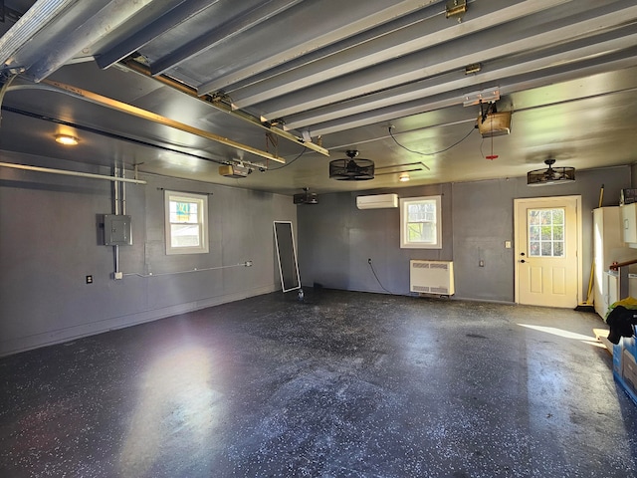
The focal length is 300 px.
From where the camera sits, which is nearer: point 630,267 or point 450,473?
point 450,473

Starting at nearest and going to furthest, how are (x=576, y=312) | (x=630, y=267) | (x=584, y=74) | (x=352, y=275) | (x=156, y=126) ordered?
(x=584, y=74)
(x=156, y=126)
(x=630, y=267)
(x=576, y=312)
(x=352, y=275)

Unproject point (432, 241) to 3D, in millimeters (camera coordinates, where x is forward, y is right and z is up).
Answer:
(6535, 2455, -54)

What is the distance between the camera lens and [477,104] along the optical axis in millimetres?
2250

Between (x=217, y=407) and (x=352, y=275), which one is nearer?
(x=217, y=407)

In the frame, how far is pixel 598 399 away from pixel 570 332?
6.56 ft

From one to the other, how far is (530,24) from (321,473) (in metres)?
2.58

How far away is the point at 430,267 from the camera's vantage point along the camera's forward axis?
247 inches

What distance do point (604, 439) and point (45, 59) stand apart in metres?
3.87

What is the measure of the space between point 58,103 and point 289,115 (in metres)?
1.76

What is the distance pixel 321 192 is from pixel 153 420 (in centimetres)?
603

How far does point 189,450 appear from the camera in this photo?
193cm

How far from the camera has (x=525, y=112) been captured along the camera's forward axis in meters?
2.60

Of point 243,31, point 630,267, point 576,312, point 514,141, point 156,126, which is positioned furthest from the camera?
point 576,312

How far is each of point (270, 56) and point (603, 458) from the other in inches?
120

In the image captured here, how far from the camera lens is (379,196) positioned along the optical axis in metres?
6.64

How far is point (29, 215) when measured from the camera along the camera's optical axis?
383 cm

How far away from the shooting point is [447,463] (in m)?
1.80

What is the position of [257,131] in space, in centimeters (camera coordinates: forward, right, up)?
(298, -60, 105)

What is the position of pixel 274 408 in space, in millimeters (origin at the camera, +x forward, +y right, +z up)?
(2381, -348, -1332)

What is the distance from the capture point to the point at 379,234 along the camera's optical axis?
7.12m

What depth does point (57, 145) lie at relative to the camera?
3.47 m
